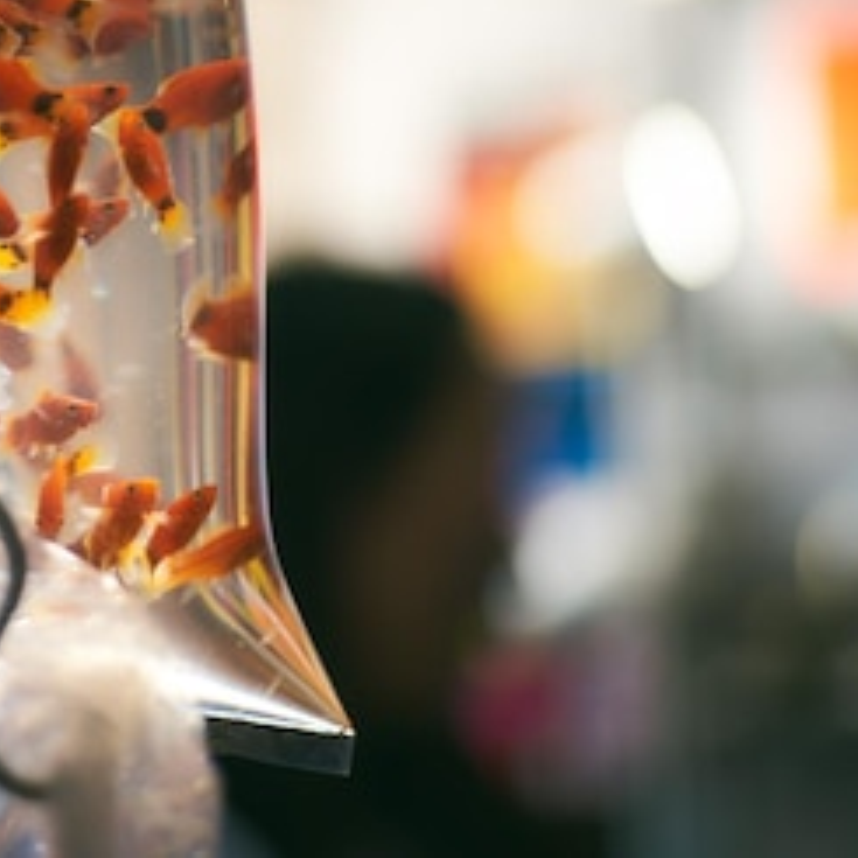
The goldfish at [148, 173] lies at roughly 0.71m from the camera.
